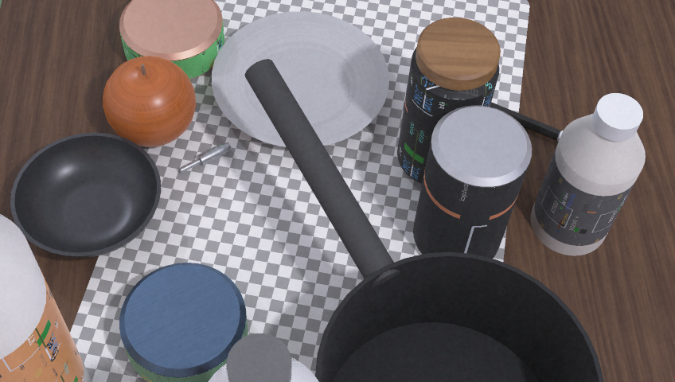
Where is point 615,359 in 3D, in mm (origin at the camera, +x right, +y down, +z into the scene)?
(196, 119, 670)

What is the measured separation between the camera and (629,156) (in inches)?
24.76

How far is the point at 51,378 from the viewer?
54.7cm

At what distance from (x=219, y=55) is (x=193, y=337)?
0.264 meters

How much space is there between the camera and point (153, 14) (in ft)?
2.578

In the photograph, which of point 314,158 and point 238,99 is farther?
point 238,99

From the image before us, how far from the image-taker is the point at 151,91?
0.706m

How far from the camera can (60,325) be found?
544mm

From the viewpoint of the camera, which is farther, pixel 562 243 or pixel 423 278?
pixel 562 243

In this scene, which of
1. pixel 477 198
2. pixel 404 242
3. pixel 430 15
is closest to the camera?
pixel 477 198

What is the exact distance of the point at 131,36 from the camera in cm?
77.2

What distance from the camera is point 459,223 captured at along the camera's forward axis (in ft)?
2.109

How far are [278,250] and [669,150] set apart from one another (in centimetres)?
33.0

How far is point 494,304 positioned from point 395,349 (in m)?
0.078

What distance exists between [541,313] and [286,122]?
0.207 meters

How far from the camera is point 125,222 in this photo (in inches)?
27.99

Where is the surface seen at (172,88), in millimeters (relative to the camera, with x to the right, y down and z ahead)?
(-124, -77, 712)
